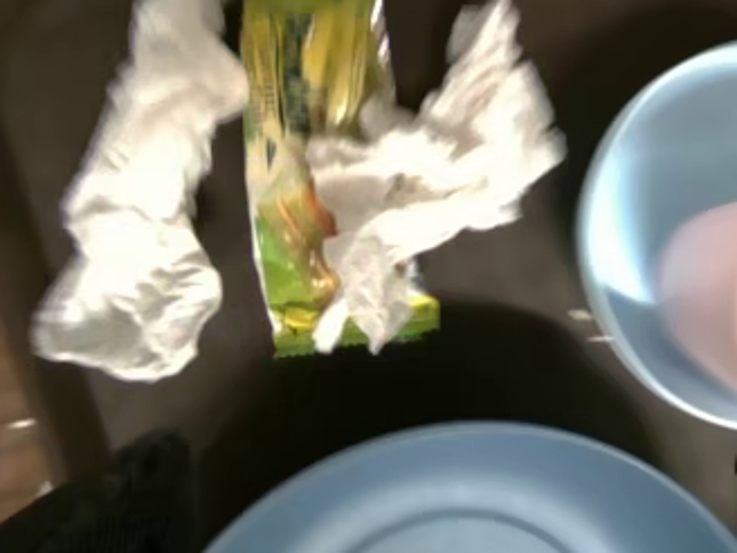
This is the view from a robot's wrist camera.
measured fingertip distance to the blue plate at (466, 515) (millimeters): 173
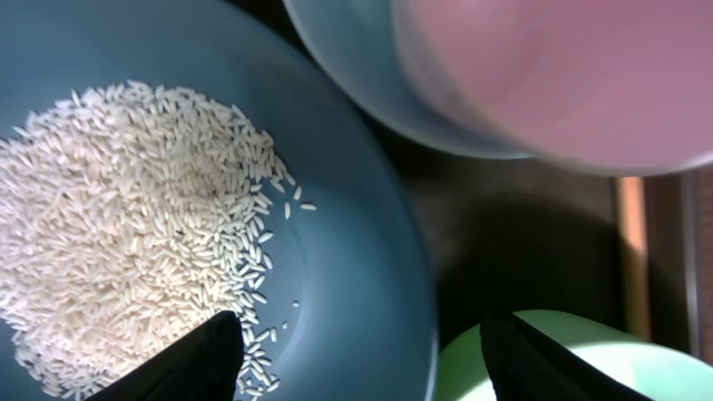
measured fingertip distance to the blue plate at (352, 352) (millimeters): 55
